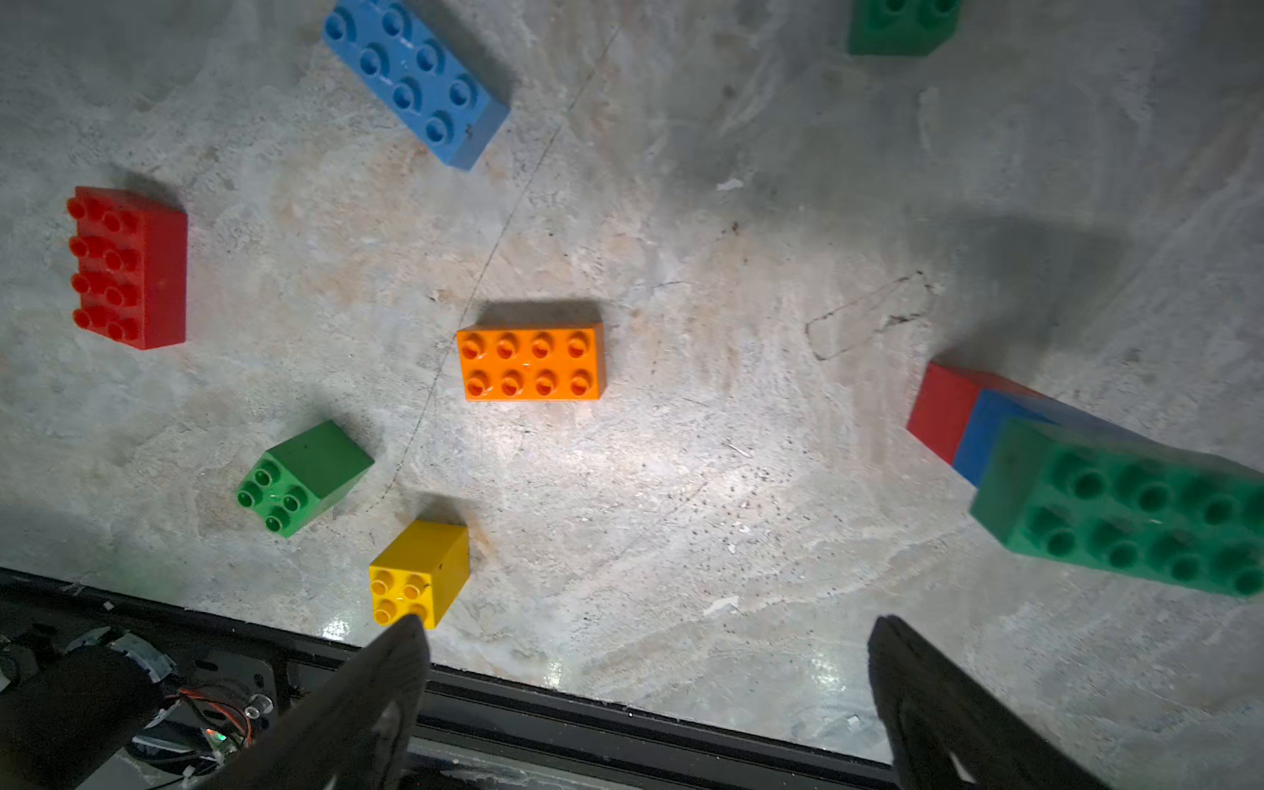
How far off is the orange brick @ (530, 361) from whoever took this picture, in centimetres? The distance from the camera to the orange brick @ (530, 361) is 20.1 cm.
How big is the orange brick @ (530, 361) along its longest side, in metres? The real-world length of the orange brick @ (530, 361) comes to approximately 0.066 m.
